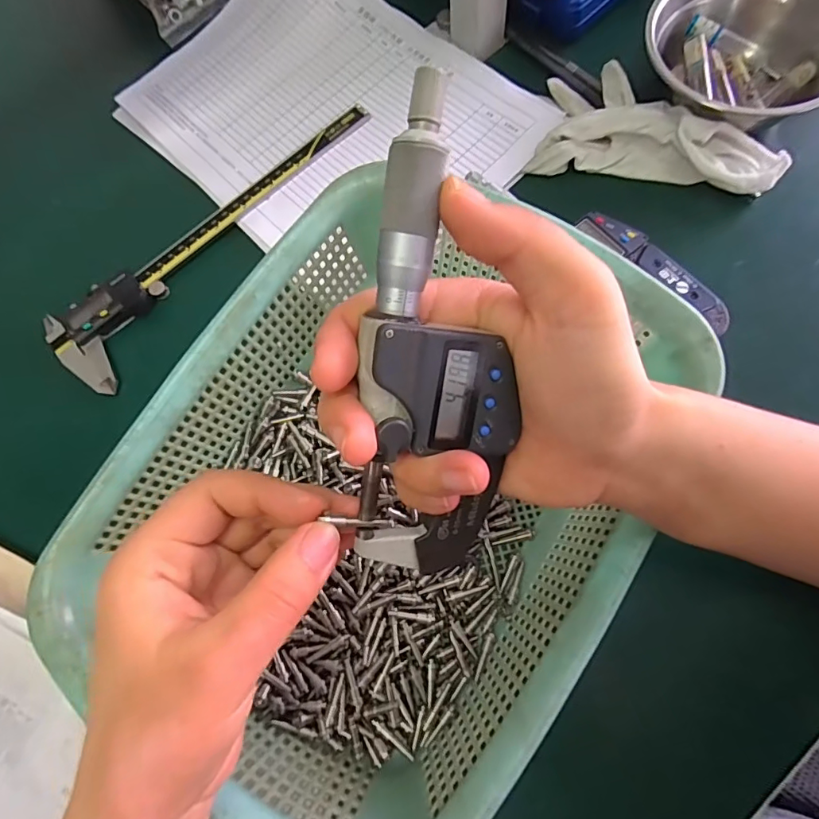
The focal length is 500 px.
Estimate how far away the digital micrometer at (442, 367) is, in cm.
15.8
